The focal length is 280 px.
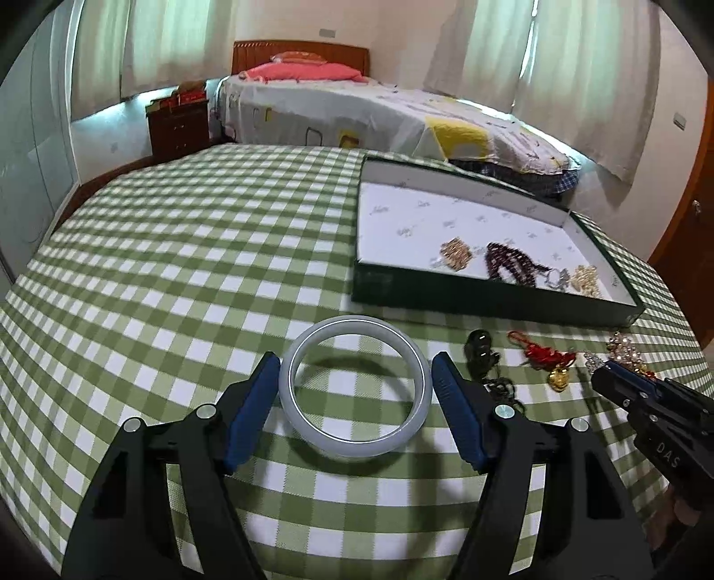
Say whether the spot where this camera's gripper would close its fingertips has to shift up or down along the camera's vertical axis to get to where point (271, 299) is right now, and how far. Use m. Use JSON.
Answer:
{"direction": "up", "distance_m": 0.027}

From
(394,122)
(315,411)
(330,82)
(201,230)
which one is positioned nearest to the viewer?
(315,411)

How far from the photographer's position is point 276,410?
0.410 ft

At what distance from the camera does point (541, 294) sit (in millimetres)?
167

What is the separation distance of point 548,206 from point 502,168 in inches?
17.37

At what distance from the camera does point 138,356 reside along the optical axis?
127 mm

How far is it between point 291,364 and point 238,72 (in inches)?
95.35

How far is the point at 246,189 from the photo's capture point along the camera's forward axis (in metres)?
0.286

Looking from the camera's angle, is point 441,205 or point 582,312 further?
point 441,205

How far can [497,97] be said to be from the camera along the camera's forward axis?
4.307ft

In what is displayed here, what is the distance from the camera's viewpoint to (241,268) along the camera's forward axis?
0.194 meters

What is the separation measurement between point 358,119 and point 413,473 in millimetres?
683

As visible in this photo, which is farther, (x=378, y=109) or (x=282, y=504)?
(x=378, y=109)

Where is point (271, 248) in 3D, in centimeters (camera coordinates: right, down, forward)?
(-6.9, -3.2, 21.5)

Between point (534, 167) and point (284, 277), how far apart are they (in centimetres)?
103.9

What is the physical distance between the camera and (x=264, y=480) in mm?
98

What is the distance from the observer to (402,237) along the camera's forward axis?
245 millimetres

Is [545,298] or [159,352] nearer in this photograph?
[159,352]

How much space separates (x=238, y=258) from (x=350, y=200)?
0.457ft

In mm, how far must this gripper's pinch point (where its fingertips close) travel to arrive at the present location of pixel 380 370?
26

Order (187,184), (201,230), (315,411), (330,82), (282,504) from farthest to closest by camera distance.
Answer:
(330,82)
(187,184)
(201,230)
(315,411)
(282,504)

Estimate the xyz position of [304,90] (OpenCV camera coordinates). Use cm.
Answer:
(-17.4, -65.1, 72.3)

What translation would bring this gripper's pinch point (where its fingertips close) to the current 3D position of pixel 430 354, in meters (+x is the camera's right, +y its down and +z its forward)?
(0.045, 0.006, 0.030)

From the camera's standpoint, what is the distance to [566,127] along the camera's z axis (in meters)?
1.047

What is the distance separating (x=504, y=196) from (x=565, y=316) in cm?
20.6

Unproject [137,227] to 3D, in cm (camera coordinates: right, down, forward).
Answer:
(-23.4, -6.4, 21.9)

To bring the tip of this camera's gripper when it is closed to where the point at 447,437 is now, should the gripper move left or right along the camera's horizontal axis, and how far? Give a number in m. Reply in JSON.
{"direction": "right", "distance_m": 0.048}
